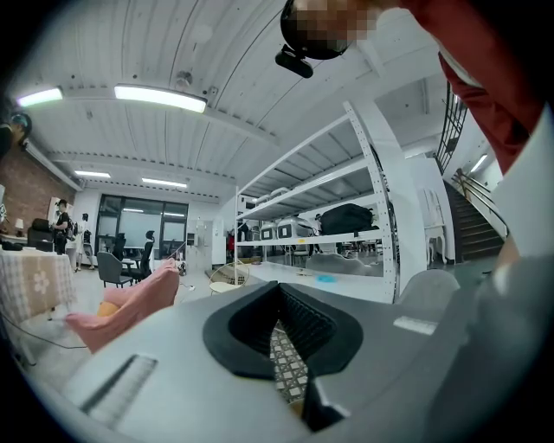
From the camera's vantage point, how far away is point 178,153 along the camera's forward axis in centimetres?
225.7

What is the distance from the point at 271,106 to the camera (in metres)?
1.53

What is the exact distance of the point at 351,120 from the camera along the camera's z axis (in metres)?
0.70

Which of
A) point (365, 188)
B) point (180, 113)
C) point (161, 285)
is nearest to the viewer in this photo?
point (161, 285)

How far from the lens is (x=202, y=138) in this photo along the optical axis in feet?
6.58

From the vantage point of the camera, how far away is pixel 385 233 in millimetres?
538

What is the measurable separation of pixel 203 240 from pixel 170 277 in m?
4.15

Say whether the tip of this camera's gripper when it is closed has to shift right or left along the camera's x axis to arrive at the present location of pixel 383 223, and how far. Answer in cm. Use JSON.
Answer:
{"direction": "right", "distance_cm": 55.1}

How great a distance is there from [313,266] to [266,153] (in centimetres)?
238.7

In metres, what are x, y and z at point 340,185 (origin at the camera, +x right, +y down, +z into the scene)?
(0.529, -0.263, 0.961)

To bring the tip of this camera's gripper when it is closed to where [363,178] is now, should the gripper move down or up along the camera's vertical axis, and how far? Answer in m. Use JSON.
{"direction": "up", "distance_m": 0.348}

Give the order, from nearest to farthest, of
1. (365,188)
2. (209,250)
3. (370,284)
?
(370,284)
(365,188)
(209,250)

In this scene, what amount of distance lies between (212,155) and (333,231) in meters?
2.83

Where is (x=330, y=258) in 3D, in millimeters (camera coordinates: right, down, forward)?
(650, 469, 1415)

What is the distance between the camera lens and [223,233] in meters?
4.71

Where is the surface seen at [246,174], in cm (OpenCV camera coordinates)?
(-79.4, -123.6, 350.3)

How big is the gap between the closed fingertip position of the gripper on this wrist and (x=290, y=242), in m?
0.99

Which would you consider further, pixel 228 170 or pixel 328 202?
pixel 228 170

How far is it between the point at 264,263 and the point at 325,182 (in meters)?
1.70

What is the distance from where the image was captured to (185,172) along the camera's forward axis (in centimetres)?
282.9

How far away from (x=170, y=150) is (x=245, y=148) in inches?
62.92

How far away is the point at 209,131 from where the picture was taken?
6.156ft

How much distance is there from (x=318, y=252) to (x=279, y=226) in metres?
0.61

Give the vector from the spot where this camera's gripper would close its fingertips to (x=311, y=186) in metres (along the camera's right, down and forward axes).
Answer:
(0.273, -0.299, 0.854)

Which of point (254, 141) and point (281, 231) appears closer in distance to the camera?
point (281, 231)

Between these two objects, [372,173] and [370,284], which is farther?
[370,284]

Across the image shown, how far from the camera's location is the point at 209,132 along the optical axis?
190.0 centimetres
